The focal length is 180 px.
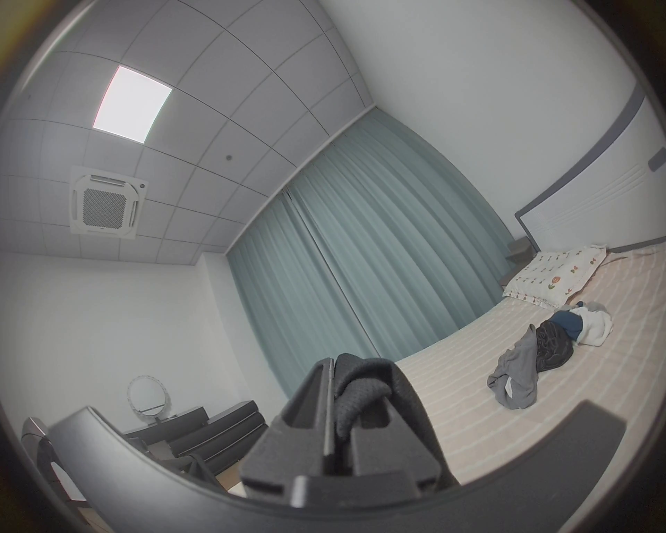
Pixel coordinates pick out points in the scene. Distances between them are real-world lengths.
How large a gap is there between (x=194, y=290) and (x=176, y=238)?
0.907 metres

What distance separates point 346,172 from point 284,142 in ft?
2.697

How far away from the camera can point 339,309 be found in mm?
1899

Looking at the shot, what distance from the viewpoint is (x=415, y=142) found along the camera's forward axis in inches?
63.66

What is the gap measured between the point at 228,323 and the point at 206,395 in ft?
3.422

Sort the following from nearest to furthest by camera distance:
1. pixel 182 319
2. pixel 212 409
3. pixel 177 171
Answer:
pixel 177 171, pixel 212 409, pixel 182 319

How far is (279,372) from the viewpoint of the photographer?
7.458ft

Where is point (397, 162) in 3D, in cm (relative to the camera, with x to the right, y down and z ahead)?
(69.7, -111.9, 170.2)

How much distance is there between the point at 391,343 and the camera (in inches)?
63.89

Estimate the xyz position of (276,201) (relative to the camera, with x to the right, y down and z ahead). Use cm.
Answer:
(-81.0, -94.3, 245.6)

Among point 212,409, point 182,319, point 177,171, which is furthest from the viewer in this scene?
point 182,319

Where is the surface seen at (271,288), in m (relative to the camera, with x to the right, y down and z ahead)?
(-0.846, 0.302, 2.393)

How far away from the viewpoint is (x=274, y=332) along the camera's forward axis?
233.2 cm

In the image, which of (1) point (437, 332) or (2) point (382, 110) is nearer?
(1) point (437, 332)

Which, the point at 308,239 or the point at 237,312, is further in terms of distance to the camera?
the point at 237,312

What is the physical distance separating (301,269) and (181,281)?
81.59 inches

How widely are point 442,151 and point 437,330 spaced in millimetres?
1727

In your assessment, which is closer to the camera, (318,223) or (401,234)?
(401,234)

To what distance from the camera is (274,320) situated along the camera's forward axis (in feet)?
7.651

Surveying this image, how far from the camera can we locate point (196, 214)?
77.80 inches

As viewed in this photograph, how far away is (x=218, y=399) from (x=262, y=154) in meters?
3.168

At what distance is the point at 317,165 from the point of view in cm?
216.3

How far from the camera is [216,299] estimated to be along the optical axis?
2371 mm
